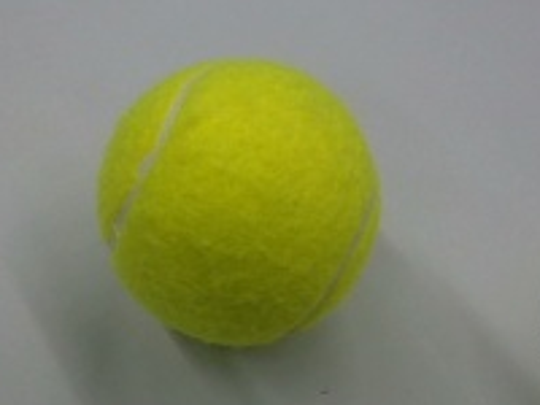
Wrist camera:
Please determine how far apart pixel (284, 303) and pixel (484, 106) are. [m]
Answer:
0.139m.
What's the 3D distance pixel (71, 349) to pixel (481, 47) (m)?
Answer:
0.192m.
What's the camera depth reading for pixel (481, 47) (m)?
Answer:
0.240m.
